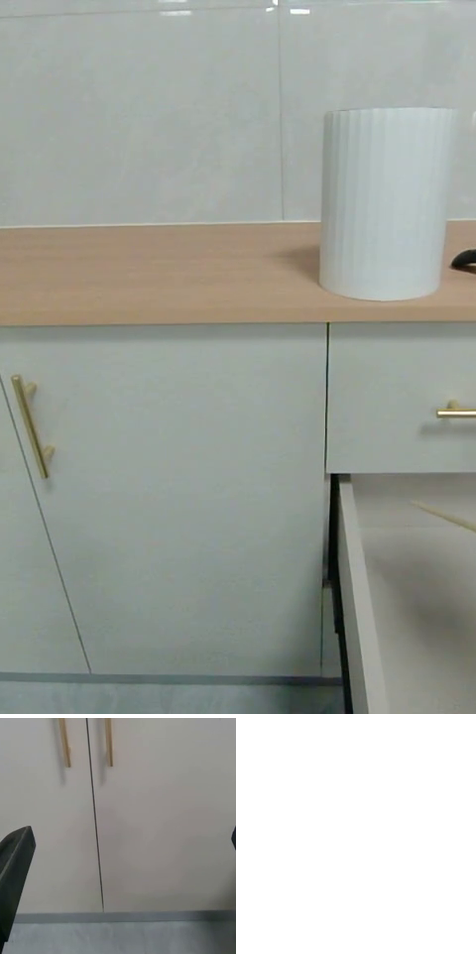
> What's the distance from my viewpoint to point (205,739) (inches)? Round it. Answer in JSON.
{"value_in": 19}
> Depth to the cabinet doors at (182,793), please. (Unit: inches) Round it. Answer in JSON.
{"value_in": 21}
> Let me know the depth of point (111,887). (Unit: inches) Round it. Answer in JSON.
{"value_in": 27}
